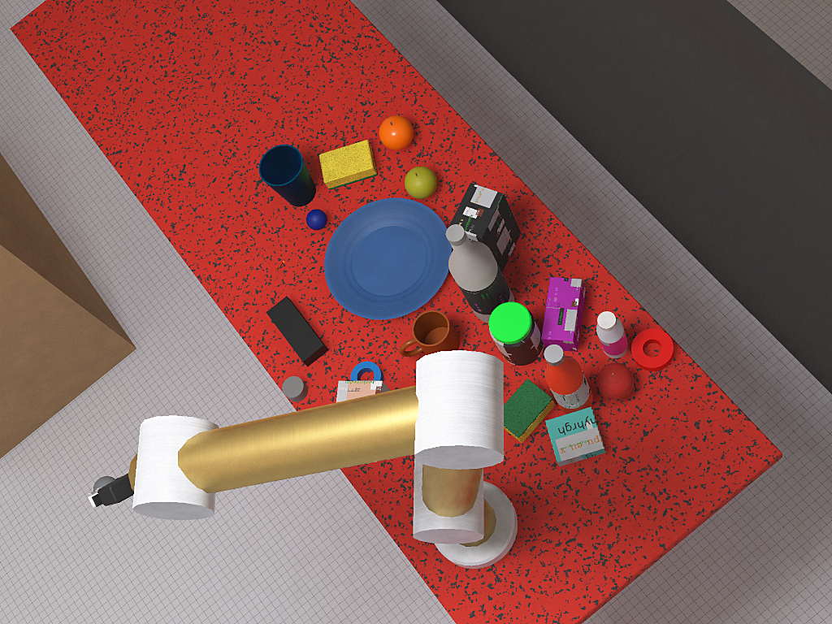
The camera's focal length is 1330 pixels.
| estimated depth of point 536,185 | 3.24 meters |
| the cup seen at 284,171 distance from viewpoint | 2.52 meters |
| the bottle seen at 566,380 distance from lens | 2.11 meters |
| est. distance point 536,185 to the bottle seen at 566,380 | 1.21 meters |
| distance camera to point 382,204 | 2.48 meters |
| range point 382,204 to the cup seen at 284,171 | 0.20 meters |
